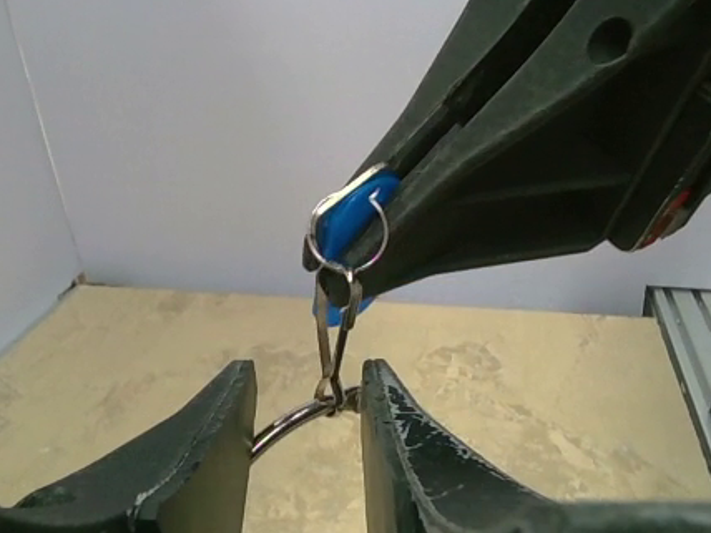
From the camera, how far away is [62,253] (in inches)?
33.56

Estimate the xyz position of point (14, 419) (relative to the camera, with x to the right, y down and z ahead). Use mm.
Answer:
(-329, 147, 612)

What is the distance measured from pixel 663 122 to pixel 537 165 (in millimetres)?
29

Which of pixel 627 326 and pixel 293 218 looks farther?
pixel 293 218

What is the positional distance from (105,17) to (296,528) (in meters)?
0.589

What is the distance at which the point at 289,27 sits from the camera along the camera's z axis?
26.91 inches

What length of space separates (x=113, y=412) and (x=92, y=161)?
1.170 ft

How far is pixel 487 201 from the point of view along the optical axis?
15.2cm

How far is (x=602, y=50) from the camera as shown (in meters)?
0.130

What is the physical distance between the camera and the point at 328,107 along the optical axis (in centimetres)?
71.4

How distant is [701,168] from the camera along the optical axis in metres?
0.159

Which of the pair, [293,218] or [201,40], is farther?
[293,218]

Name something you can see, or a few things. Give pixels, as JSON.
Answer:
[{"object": "silver keyring", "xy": [291, 427]}]

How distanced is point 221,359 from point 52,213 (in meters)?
0.340

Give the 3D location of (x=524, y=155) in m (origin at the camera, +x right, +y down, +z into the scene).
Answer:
(0.040, -0.026, 0.154)

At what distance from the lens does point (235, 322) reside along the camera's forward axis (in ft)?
2.441

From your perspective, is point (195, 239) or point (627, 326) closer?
point (627, 326)

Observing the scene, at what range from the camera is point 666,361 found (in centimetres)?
63.6
